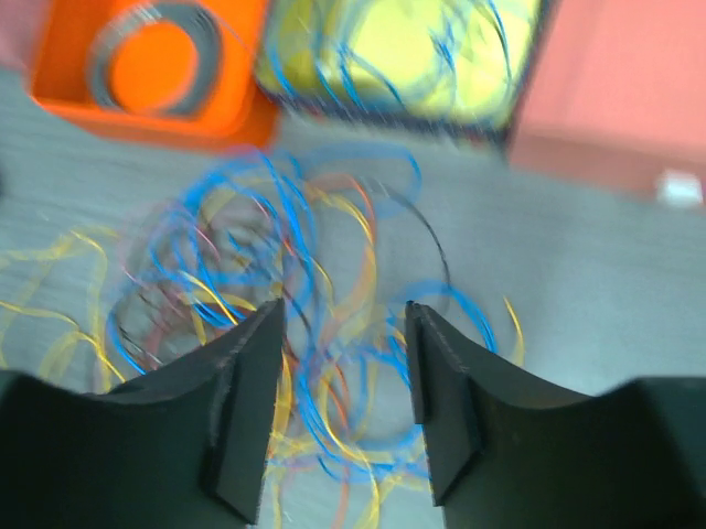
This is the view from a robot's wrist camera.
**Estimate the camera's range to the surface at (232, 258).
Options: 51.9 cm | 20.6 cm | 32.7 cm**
32.7 cm

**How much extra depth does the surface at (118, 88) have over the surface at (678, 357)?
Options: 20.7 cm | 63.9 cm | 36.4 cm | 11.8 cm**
11.8 cm

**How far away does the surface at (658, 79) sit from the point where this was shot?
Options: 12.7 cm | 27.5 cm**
27.5 cm

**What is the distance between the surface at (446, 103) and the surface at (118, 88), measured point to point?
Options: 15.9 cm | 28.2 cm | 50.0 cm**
28.2 cm

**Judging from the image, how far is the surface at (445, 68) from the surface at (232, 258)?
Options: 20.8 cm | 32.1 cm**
20.8 cm

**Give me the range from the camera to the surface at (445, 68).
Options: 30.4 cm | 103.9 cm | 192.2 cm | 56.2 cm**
30.4 cm

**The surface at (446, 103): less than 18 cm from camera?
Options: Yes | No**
No

